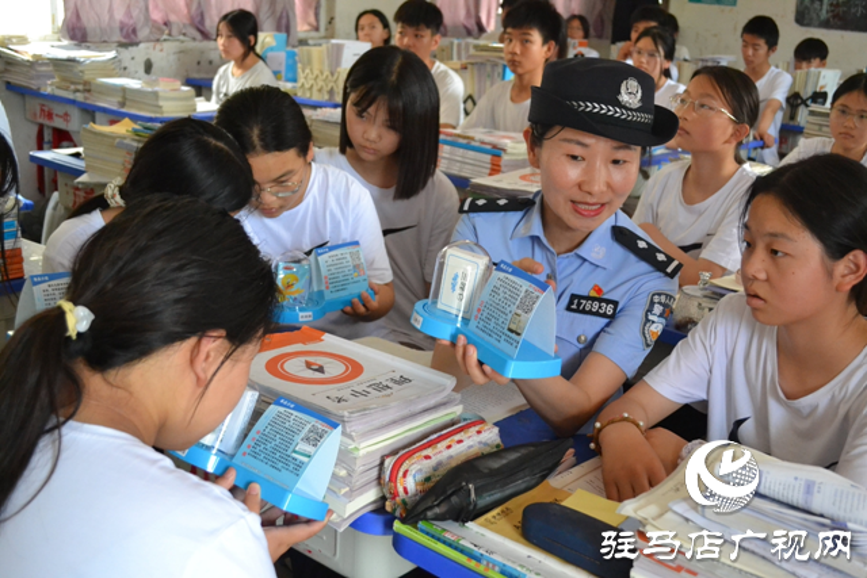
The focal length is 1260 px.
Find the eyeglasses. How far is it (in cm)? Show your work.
Position in the image: (699, 107)
Endpoints: (671, 99), (740, 122)
Span in the image = √((740 - 671)² + (122 - 99)²) = 73 px
True span ≈ 15.3 cm
Depth = focal length × true span / span in the image = 1260 × 15.3 / 73 = 264.1 cm
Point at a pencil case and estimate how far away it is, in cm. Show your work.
Position in the image: (434, 462)
Endpoints: (385, 493), (493, 425)
Span in the image = √((493 - 385)² + (493 - 425)²) = 128 px
True span ≈ 15.3 cm
Depth = focal length × true span / span in the image = 1260 × 15.3 / 128 = 150.6 cm
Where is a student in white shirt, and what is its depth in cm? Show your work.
Position in the image: (397, 173)
Endpoints: (381, 49), (421, 347)
Span in the image = √((421 - 381)² + (347 - 49)²) = 301 px
True span ≈ 57.5 cm
Depth = focal length × true span / span in the image = 1260 × 57.5 / 301 = 240.7 cm
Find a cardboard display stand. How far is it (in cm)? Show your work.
Position in the image: (274, 454)
Endpoints: (170, 452), (332, 469)
Span in the image = √((332 - 170)² + (469 - 452)²) = 163 px
True span ≈ 18.8 cm
Depth = focal length × true span / span in the image = 1260 × 18.8 / 163 = 145.3 cm
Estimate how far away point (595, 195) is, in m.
1.80
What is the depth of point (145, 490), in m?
1.23
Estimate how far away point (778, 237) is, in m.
1.63
